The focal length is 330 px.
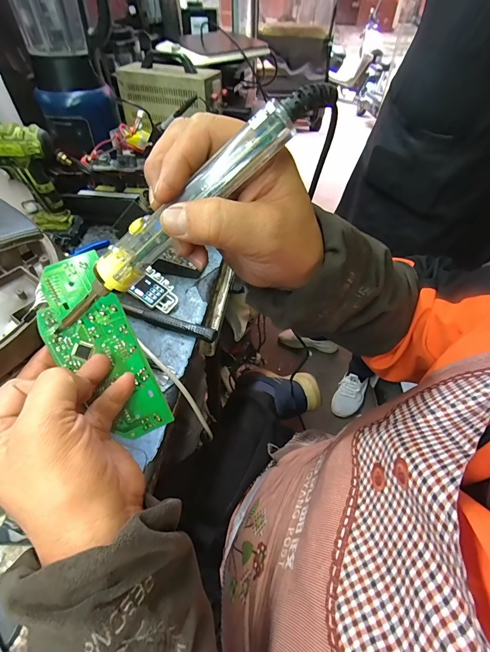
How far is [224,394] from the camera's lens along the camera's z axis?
4.449 ft

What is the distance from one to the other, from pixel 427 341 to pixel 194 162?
0.931 feet

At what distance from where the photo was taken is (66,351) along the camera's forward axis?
260mm

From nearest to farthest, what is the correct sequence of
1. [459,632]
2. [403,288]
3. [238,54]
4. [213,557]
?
[459,632], [403,288], [213,557], [238,54]

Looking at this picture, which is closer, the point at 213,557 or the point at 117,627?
the point at 117,627

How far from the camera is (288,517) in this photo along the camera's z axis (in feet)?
1.05

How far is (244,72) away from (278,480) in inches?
58.15

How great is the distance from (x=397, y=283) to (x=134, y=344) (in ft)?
0.83

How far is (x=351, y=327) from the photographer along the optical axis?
0.31 meters

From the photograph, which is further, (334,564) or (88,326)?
(88,326)

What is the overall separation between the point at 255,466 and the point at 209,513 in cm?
12.7

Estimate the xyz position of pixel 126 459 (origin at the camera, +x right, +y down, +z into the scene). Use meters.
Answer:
(-0.083, 0.093, 0.230)

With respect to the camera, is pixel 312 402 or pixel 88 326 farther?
pixel 312 402

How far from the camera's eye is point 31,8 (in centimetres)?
67.2

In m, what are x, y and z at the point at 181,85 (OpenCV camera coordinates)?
(-0.184, -0.699, 0.959)

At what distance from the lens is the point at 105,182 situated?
77.3cm

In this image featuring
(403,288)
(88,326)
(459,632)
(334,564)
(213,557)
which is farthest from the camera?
(213,557)

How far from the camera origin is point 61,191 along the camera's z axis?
71.4cm

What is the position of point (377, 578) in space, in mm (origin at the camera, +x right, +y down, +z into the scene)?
(75, 144, 187)

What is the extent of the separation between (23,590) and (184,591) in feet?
0.28

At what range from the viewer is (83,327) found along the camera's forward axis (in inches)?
10.29

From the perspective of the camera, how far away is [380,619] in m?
0.17

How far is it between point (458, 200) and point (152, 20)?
1.70 metres
